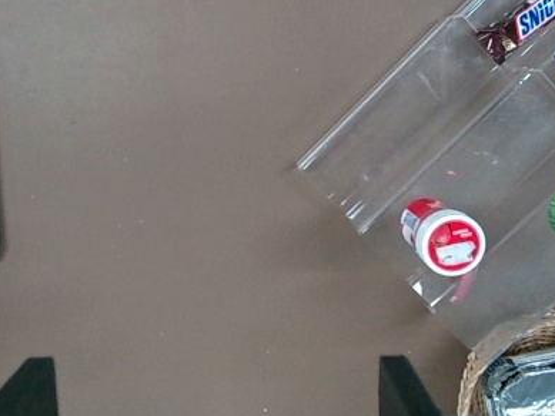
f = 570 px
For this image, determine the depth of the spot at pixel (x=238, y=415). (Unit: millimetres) Approx. 686 mm
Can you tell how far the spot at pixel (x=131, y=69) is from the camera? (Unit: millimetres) Approx. 598 mm
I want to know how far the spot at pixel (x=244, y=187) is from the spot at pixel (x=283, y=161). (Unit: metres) Approx. 0.05 m
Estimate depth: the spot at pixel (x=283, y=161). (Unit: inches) Approx. 24 in
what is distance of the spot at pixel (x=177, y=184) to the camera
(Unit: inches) Approx. 25 in
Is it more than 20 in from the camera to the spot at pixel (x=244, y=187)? Yes
